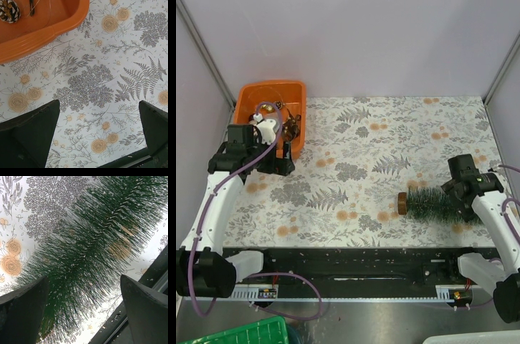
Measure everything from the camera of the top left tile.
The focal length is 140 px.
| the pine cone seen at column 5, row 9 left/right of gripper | left |
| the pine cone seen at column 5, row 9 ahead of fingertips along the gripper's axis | 182 millimetres |
